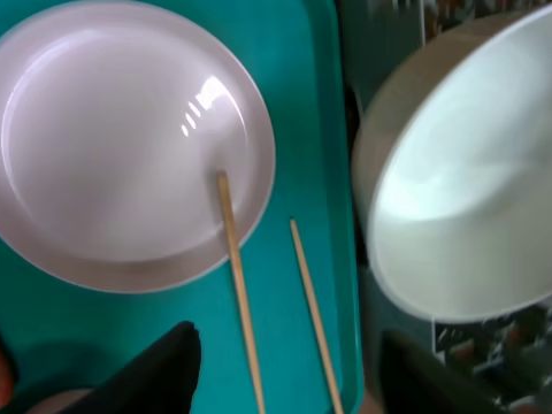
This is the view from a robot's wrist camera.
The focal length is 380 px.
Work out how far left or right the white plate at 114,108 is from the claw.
0.116 m to the left
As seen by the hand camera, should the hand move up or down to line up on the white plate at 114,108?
up
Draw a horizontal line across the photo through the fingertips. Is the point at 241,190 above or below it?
above
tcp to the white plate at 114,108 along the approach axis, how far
0.178 m
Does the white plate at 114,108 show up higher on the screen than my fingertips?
yes
